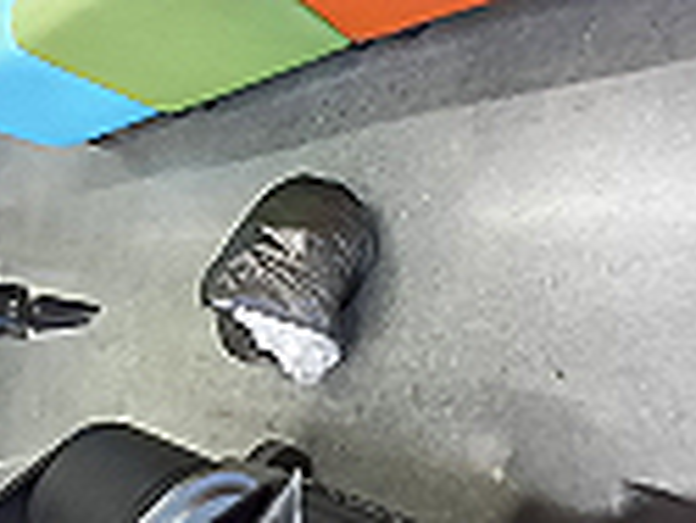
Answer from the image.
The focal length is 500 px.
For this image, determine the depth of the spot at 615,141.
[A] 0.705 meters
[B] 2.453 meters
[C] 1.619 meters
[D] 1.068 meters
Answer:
A
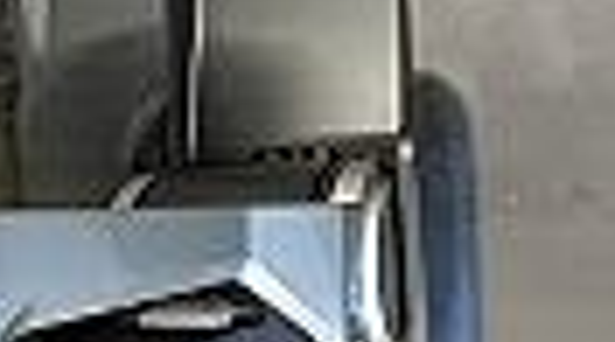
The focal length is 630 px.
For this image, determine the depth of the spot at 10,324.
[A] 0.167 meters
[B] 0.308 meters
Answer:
A
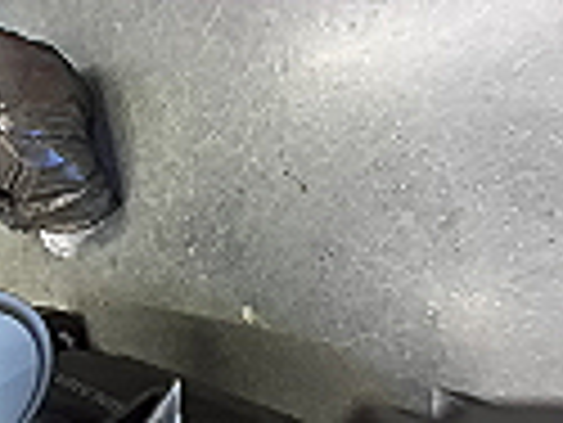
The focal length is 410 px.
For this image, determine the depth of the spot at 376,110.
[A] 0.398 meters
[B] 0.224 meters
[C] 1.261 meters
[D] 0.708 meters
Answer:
A
